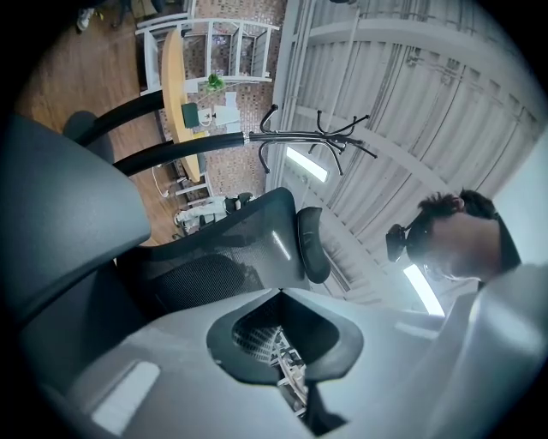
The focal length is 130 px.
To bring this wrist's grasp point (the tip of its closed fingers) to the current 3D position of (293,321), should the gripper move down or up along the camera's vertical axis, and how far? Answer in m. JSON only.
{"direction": "down", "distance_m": 0.024}

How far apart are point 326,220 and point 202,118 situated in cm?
249.8

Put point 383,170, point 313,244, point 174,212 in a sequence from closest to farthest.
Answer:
point 313,244 → point 383,170 → point 174,212

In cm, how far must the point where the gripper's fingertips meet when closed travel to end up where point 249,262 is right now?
26.1

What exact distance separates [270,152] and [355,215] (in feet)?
7.68

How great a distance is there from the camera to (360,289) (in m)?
2.24

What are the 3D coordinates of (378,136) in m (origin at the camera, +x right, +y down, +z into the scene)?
(1.244, -1.037, 1.167)

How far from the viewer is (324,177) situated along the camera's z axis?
1.72 m

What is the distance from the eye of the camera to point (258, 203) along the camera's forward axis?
1.211 ft

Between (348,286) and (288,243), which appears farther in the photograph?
(348,286)

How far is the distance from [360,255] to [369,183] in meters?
1.24

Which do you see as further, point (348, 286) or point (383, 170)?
point (348, 286)

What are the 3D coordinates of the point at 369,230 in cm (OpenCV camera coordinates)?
(154.2, 14.3, 189.0)

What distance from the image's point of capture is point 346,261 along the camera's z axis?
2.47 metres

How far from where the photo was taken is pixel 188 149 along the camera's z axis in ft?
1.06

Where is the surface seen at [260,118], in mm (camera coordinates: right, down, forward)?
(-342, -2182, 2312)

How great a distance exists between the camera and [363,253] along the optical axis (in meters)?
2.01

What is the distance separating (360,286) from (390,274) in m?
0.74

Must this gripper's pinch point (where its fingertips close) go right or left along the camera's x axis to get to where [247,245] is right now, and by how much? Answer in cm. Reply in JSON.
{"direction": "left", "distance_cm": 8.7}

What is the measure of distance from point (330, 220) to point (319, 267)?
2.17 metres

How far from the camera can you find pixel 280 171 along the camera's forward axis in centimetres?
304.5

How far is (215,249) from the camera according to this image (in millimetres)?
288

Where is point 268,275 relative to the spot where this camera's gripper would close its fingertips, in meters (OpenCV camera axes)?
(-0.035, 0.120, 0.287)

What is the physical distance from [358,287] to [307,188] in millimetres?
2377

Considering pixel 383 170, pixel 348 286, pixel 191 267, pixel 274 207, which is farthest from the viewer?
pixel 348 286

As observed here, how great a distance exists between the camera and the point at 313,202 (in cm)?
276.4

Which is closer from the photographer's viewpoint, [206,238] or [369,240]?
[206,238]
